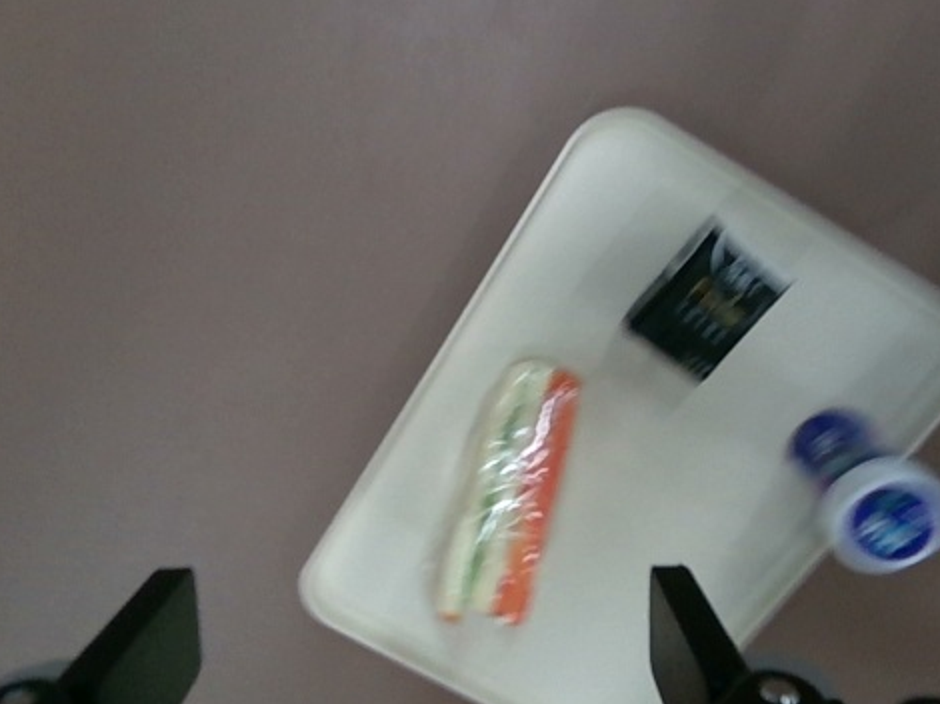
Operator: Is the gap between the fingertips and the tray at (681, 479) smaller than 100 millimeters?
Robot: nope
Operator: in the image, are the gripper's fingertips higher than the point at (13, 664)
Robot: yep
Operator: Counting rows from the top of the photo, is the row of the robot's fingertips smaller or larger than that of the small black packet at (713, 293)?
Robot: larger
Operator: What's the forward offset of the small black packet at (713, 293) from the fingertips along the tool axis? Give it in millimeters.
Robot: 251 millimeters
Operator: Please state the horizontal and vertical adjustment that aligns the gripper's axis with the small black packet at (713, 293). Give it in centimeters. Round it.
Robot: right: 13 centimeters / up: 3 centimeters
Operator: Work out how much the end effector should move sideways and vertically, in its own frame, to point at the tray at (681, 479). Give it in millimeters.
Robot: right: 130 millimeters / down: 88 millimeters
